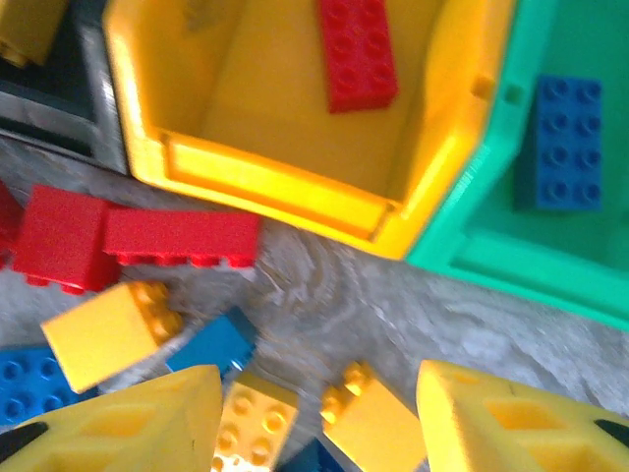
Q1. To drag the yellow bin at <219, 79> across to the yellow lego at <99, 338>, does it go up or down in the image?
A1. down

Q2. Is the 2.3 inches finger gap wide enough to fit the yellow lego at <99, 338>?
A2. yep

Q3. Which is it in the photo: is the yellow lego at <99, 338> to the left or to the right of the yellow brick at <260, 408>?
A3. left

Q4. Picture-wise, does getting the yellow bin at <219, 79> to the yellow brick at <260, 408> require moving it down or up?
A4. down

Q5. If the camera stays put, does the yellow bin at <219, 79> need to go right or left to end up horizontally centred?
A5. right

